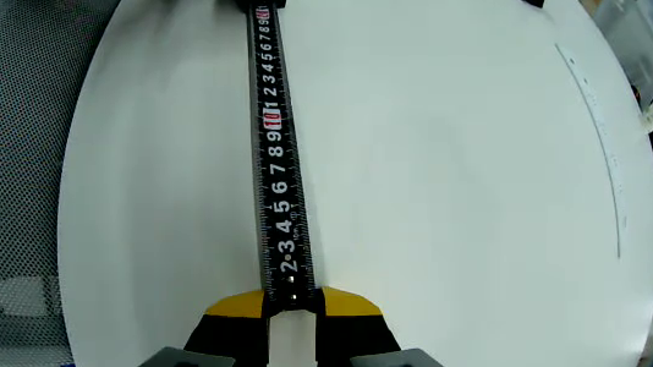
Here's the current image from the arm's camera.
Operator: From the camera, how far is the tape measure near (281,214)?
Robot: 12.1 cm
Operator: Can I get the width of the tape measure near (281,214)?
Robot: 2.2 cm
